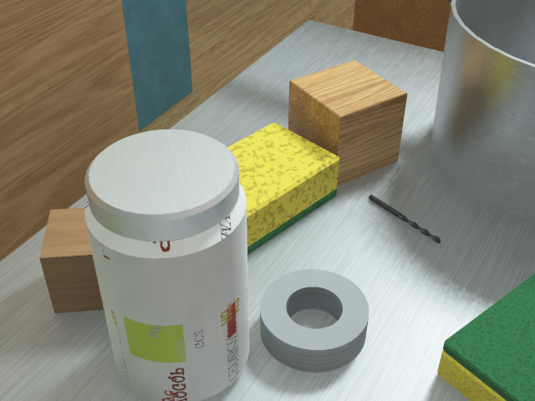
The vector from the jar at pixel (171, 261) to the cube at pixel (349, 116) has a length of 8.8 in.
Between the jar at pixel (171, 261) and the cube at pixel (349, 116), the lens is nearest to the jar.
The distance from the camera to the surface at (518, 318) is 14.8 in.
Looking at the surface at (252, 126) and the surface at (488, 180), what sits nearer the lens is the surface at (488, 180).
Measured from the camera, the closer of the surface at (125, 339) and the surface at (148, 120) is the surface at (125, 339).
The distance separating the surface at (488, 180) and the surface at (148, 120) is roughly 65.0 in.
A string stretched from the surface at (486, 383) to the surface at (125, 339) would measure 7.1 in.
